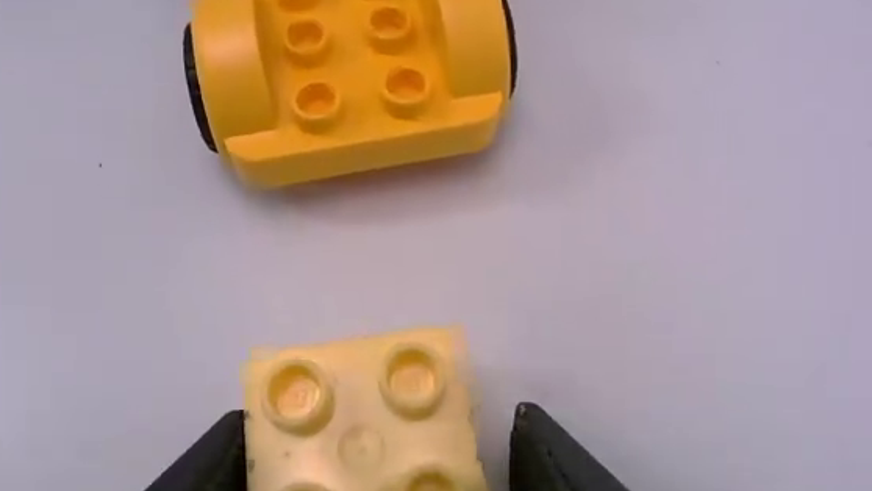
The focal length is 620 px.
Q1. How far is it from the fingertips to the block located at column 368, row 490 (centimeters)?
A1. 1.4cm

